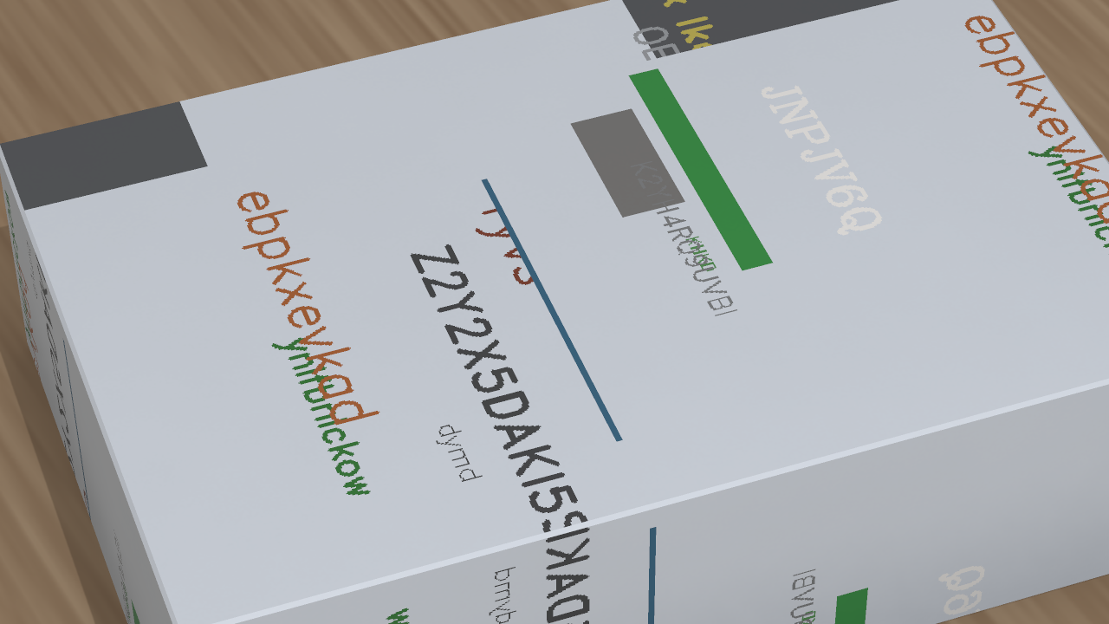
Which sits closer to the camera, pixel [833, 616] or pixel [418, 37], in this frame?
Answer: pixel [833, 616]
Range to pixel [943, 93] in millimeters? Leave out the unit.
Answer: 750
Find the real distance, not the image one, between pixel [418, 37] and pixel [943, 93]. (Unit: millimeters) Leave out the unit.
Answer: 164
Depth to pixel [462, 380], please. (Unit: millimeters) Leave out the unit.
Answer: 688
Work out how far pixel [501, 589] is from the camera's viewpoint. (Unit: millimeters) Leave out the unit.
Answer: 664
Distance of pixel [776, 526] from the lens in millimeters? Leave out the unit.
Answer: 681
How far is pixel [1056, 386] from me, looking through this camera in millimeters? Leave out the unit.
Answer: 686
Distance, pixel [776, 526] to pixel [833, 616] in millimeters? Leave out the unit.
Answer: 36
